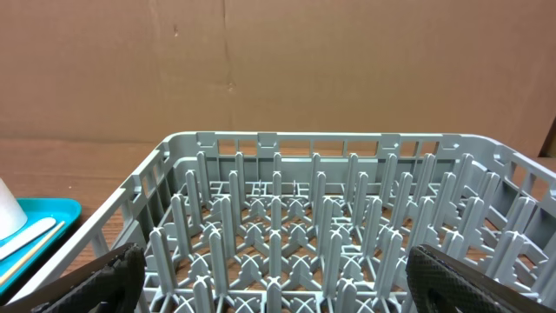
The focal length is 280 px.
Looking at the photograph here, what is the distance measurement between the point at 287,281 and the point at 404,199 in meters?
0.187

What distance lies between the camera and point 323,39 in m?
0.536

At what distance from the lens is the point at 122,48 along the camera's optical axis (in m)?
0.573

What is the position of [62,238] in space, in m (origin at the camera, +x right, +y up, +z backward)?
(-0.281, -0.110, -0.368)

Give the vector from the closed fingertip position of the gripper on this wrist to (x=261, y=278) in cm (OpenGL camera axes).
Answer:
(-1.5, -9.6, -20.5)

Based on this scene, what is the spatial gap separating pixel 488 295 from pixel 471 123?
2.163 feet

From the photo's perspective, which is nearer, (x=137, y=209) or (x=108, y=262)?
(x=108, y=262)

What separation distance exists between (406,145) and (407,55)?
0.599ft

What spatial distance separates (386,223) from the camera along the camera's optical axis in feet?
1.306

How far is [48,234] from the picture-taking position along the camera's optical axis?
35.9cm

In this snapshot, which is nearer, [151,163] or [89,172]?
[151,163]

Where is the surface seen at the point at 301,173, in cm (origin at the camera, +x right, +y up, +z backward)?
(4.0, -2.8, -44.6)

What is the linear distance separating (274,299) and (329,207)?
109mm

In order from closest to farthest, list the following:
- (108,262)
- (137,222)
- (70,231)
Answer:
(108,262) → (137,222) → (70,231)

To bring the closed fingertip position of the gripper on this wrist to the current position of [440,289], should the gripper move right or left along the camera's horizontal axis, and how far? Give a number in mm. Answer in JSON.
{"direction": "right", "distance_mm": 46}

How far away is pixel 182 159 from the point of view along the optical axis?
42.6 cm

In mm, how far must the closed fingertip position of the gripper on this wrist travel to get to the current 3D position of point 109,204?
226

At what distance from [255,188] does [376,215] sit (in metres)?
0.207

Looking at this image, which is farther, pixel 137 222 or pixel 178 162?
pixel 178 162

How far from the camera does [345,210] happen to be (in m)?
0.428

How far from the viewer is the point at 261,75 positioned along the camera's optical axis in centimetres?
57.5

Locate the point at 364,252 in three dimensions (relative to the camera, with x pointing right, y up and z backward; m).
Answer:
(0.101, -0.111, -0.320)

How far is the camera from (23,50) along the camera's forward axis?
0.595m

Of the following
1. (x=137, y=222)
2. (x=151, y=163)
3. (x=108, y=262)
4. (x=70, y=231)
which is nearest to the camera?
(x=108, y=262)

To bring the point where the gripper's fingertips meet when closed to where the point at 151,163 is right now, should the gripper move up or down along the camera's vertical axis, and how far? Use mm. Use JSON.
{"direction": "up", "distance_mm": 25}

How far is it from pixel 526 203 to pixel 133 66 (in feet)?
2.241

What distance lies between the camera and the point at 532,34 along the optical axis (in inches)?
20.13
